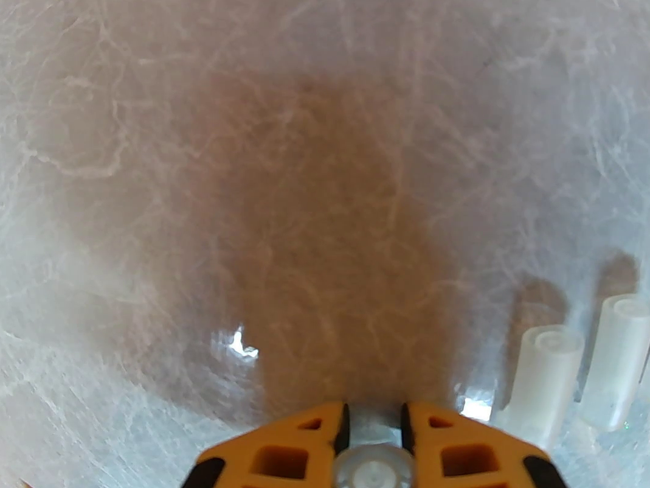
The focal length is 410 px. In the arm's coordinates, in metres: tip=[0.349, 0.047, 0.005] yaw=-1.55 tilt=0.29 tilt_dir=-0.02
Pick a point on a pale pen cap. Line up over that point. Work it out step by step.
Pale pen cap: at (372, 477)
Spot straight below the gripper: (343, 397)
Error right in the picture ~ 0.004 m
Error up in the picture ~ 0.004 m
Picture right, in the arm's axes = (cos(yaw), sin(yaw)) = (cos(-1.55), sin(-1.55)) = (0.021, -1.000)
Picture up, in the arm's axes = (-sin(yaw), cos(yaw)) = (1.000, 0.021)
Move = error right * picture right + error up * picture up = 0.004 * (0.021, -1.000) + 0.004 * (1.000, 0.021) = (0.004, -0.004) m
Goal = tip + move = (0.349, 0.047) + (0.004, -0.004) = (0.353, 0.043) m
Distance to move = sqrt(0.004**2 + (-0.004)**2) = 0.006 m
Lined up before the move (within 0.02 m)? 0.006 < 0.02, so yes
